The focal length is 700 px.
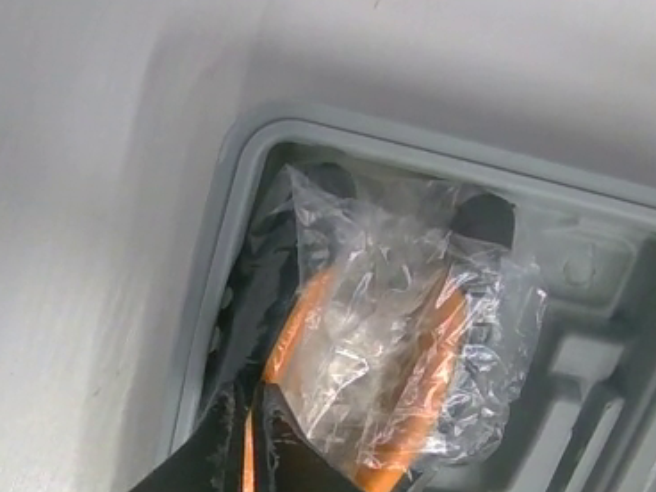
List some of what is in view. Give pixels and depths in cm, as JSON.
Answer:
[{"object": "bagged pliers", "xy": [394, 352], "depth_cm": 14.7}]

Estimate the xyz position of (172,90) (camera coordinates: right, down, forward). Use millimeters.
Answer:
(-33, -33, 145)

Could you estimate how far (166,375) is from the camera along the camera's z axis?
161mm

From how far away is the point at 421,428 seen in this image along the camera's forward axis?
0.149 meters

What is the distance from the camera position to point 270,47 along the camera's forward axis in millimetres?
147

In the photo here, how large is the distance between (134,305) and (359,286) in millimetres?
54

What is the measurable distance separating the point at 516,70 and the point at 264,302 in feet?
0.246

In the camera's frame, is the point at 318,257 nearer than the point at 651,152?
Yes

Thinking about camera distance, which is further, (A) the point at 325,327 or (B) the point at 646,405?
(B) the point at 646,405

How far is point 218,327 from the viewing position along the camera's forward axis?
0.144 meters

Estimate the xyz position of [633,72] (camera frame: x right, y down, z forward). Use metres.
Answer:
(0.066, -0.038, 0.163)

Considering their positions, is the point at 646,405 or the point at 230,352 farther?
the point at 646,405

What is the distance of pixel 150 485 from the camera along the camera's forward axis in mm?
86

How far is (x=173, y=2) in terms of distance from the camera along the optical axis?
0.141 metres

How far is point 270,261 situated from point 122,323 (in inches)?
1.71

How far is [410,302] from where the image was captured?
0.145 meters

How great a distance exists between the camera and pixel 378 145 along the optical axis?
13.7 cm

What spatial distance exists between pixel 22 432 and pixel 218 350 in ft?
0.197
